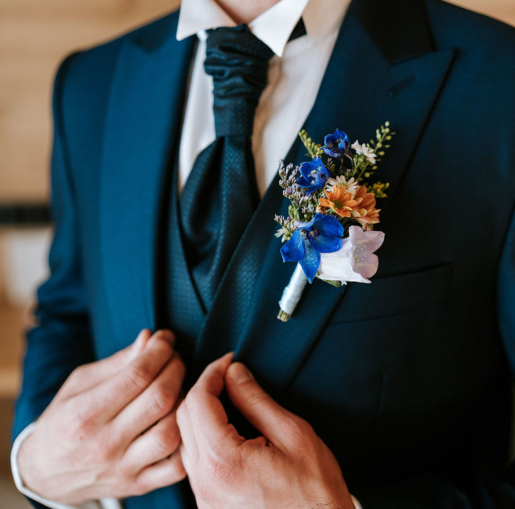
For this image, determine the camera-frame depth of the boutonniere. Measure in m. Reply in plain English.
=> I'd estimate 0.553 metres.
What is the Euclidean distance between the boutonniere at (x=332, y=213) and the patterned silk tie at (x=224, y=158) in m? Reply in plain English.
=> Roughly 0.162 metres.
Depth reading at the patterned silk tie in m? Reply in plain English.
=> 0.678 metres or so.
